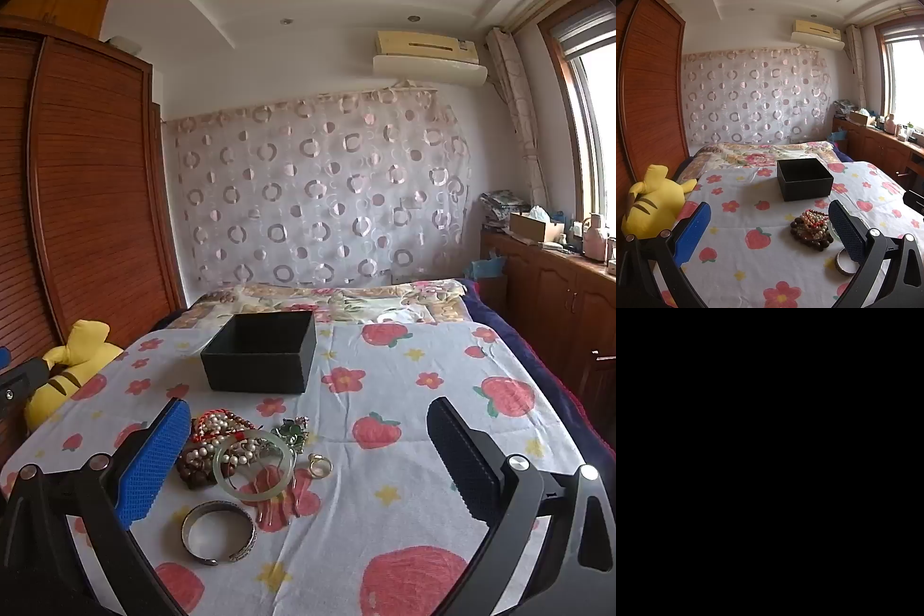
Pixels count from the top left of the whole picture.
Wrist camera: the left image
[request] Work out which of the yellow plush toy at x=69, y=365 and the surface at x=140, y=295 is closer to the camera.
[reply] The yellow plush toy at x=69, y=365.
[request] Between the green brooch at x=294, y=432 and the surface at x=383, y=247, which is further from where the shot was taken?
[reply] The surface at x=383, y=247.
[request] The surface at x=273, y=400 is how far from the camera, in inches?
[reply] 13.4 inches.
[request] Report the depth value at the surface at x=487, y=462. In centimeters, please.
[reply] 6.0 centimeters.
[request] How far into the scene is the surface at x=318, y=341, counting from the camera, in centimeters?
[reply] 47.1 centimeters.
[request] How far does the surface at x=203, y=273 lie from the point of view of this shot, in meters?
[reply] 2.382 meters.
